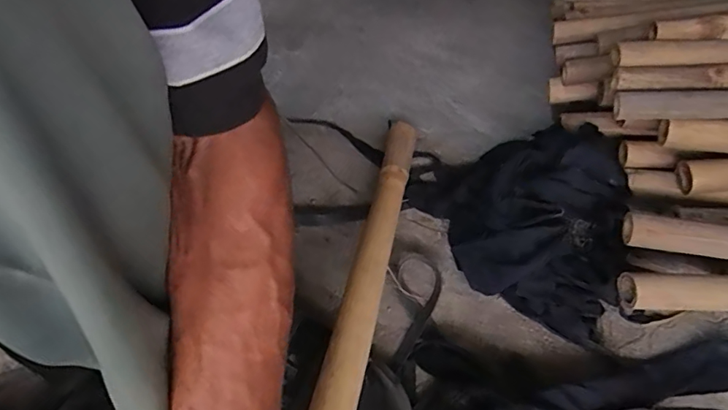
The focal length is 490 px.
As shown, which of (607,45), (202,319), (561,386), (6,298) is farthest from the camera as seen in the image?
(607,45)

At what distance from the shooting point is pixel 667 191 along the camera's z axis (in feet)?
1.693

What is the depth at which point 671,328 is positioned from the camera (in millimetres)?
477

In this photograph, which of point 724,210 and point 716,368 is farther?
point 724,210

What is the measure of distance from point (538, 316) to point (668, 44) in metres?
0.317

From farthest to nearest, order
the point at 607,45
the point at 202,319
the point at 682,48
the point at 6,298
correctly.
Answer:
the point at 607,45 → the point at 682,48 → the point at 202,319 → the point at 6,298

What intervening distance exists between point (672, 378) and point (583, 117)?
300 mm

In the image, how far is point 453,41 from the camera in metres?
0.846

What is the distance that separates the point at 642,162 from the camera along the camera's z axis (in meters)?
0.530

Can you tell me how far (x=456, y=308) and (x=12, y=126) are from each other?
42.9cm

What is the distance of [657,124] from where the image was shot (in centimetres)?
51.3

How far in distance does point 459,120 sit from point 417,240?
0.214 metres

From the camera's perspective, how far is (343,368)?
388 mm

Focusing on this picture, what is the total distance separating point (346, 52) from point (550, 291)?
518 mm

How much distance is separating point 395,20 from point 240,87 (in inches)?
26.26

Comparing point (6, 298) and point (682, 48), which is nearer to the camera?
point (6, 298)

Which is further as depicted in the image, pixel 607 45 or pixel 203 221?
pixel 607 45

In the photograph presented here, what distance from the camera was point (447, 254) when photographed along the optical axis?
541mm

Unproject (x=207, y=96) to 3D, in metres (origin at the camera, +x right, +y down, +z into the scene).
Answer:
(-0.089, -0.062, 0.290)

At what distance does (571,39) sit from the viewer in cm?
61.4

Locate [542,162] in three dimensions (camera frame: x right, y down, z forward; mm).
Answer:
(190, -45, 503)

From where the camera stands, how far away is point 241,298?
27.4 cm

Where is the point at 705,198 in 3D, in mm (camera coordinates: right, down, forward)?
(370, -7, 497)
